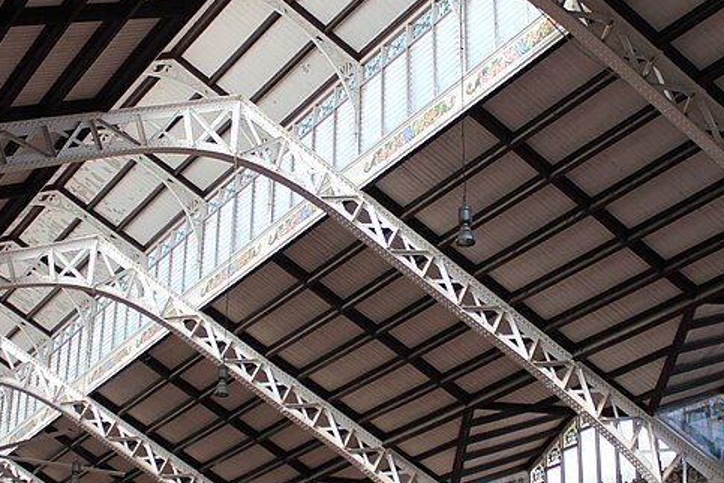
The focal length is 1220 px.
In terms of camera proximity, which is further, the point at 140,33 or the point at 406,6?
the point at 406,6

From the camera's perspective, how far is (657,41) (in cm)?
2048

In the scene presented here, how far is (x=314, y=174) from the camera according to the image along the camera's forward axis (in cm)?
2549

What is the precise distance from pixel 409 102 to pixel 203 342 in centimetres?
931

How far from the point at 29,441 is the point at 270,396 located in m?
13.6

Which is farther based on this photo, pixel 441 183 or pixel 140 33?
pixel 441 183

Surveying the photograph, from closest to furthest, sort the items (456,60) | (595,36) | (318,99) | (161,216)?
(595,36) < (456,60) < (318,99) < (161,216)

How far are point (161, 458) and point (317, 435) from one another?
6333 millimetres

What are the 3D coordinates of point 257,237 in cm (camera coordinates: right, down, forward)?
(-249, -8, 2934)

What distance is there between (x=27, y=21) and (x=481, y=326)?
12.2 metres

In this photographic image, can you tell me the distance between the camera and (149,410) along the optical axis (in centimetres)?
3711

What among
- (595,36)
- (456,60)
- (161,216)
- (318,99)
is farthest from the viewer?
(161,216)

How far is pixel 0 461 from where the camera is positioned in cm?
4106

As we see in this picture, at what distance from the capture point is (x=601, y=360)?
2812cm

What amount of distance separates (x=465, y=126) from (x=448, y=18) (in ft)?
8.05

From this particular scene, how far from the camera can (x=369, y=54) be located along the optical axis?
1060 inches

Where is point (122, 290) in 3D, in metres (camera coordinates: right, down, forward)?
(-5.95, 1.22, 30.60)

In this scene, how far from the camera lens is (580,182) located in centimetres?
2418

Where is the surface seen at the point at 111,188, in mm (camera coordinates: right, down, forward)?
(-6539, -1378, 32363)

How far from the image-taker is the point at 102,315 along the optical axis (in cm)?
3644

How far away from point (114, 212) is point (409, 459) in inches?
415

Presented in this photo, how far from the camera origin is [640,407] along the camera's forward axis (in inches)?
1127

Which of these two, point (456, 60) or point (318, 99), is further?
point (318, 99)
